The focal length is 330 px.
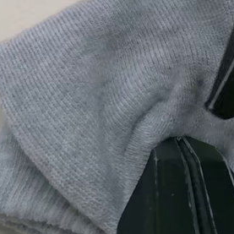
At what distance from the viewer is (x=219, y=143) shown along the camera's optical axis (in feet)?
0.302

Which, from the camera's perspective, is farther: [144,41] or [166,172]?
[144,41]

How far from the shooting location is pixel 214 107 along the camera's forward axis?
0.080 m

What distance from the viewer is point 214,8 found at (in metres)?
0.097

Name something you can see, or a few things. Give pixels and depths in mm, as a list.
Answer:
- socks (101, 96): 91 mm

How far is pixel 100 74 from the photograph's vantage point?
0.303ft

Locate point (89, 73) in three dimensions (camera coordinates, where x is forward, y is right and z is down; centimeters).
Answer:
(9.0, -0.7, -1.1)

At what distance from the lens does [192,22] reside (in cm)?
9.7

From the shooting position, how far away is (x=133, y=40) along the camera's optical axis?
97mm

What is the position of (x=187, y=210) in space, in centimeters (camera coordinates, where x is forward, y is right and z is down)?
(6.1, 1.3, 1.8)

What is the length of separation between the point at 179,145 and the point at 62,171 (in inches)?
1.12

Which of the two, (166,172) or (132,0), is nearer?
(166,172)

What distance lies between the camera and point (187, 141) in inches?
3.24

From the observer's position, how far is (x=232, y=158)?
0.298 ft

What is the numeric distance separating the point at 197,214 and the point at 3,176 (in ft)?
0.165

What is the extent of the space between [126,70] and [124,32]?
0.011 m
